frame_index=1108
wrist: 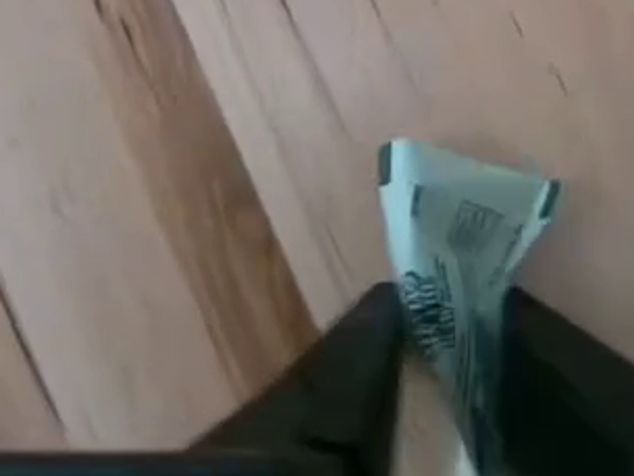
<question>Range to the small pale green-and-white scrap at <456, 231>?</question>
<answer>9.4 centimetres or so.</answer>
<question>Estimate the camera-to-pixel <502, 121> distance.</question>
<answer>I'd say 10.5 centimetres.</answer>
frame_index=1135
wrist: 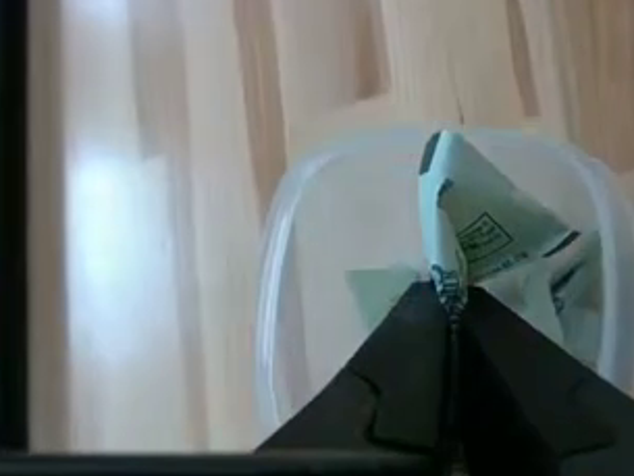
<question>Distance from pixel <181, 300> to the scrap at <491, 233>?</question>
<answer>Looks like 16.7 centimetres.</answer>
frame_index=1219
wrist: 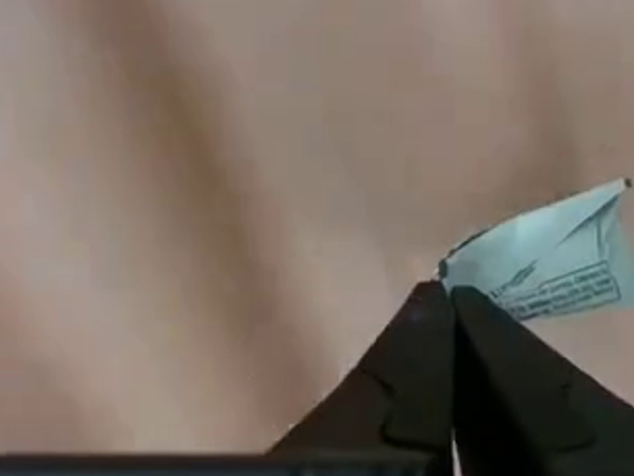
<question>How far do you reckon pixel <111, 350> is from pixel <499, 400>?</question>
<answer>I get 7.9 centimetres.</answer>
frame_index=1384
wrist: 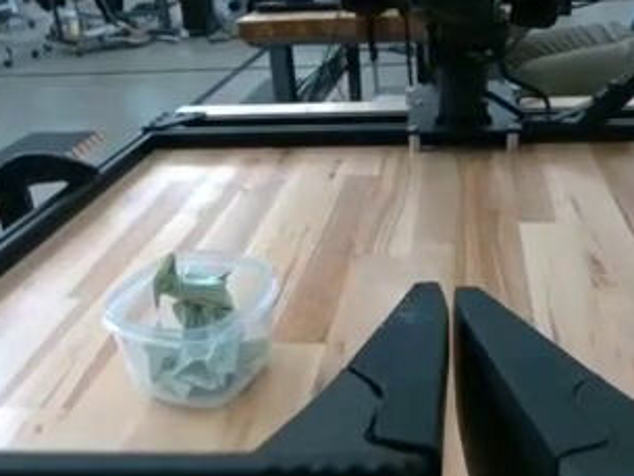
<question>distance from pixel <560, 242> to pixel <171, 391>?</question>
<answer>It comes to 31.2 centimetres.</answer>
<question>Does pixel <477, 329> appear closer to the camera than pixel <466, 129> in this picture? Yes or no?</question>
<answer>yes</answer>
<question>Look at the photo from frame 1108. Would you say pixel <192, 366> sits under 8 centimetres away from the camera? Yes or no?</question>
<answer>no</answer>
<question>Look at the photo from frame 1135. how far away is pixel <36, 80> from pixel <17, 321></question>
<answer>The distance is about 11.1 centimetres.</answer>
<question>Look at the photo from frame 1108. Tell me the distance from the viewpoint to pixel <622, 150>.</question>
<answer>10.2 centimetres from the camera.</answer>
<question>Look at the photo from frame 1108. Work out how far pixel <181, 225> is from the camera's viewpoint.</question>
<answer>11.0 centimetres, roughly.</answer>
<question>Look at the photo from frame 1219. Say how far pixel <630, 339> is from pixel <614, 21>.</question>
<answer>I'd say 6.2 centimetres.</answer>
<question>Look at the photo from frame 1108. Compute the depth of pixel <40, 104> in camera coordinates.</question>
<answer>Estimated at 11.3 centimetres.</answer>
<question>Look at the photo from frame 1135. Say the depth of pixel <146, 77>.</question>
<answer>28.5 centimetres from the camera.</answer>
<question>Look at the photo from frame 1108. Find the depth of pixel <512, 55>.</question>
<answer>10.5 centimetres.</answer>
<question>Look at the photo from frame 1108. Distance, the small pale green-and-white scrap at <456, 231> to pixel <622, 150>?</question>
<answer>Looks like 3.3 centimetres.</answer>
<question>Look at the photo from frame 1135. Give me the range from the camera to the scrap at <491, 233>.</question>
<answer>Roughly 11.3 centimetres from the viewpoint.</answer>
